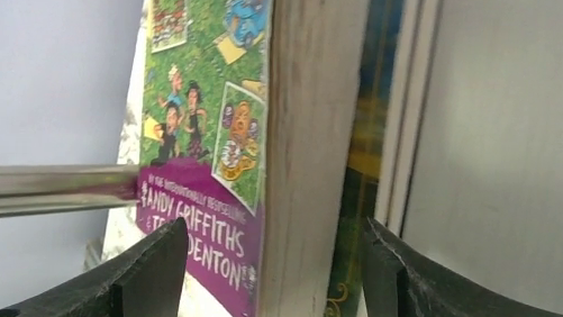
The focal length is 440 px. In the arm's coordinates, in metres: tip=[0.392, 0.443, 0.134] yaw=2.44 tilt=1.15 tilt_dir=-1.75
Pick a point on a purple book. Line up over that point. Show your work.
Purple book: at (203, 136)
Spot straight below the gripper: (271, 230)
Gap right in the picture ≈ -0.041 m
Gap up in the picture ≈ 0.036 m
Picture right, in the arm's axes = (cos(yaw), sin(yaw)) = (cos(2.44), sin(2.44)) = (-0.764, 0.645)
Picture up, in the arm's axes = (-sin(yaw), cos(yaw)) = (-0.645, -0.764)
Move = gap right * picture right + gap up * picture up = -0.041 * (-0.764, 0.645) + 0.036 * (-0.645, -0.764) = (0.008, -0.054) m
Goal = tip + move = (0.392, 0.443) + (0.008, -0.054) = (0.400, 0.389) m
Distance to move = sqrt(0.008^2 + (-0.054)^2) = 0.055 m
Already lined up (within 0.02 m)? 0.055 >= 0.02, so no
